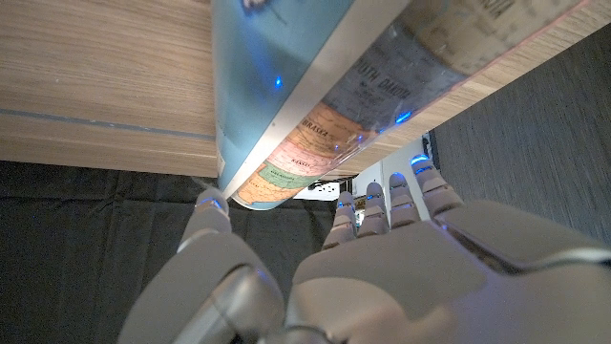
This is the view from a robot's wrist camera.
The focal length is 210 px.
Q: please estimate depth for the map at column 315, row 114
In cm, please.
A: 11.3 centimeters
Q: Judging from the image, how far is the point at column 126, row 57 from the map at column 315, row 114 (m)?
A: 0.246 meters
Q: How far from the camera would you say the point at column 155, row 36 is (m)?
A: 0.205 meters
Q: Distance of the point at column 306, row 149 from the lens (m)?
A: 0.147 meters
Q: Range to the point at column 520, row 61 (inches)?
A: 8.9 inches
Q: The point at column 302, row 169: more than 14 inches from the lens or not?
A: no
